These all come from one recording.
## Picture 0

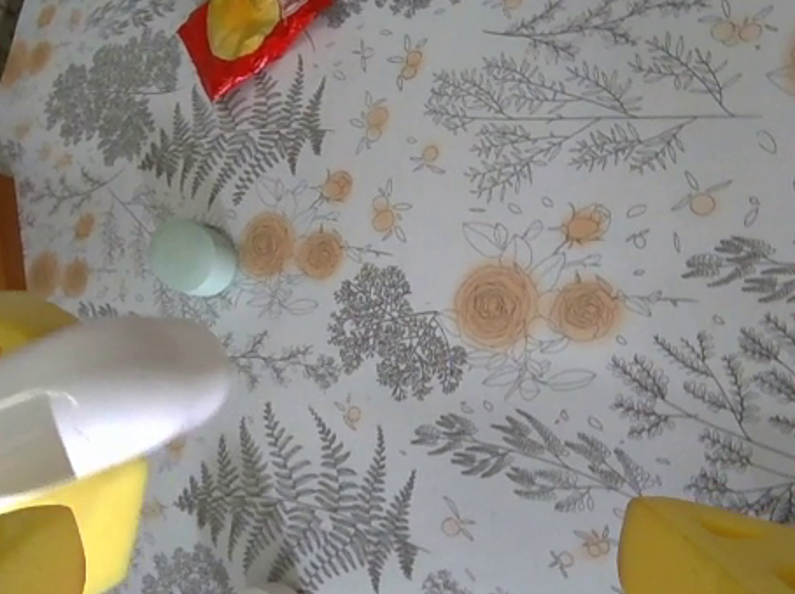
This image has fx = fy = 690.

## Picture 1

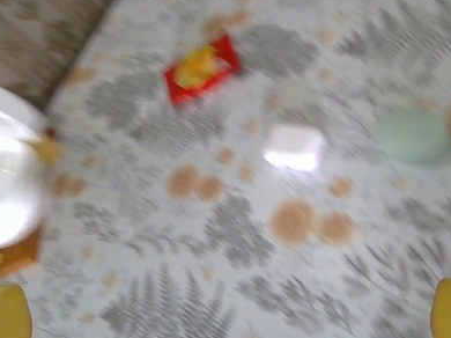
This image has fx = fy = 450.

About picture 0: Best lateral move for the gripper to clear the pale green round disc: right.
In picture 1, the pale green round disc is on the right.
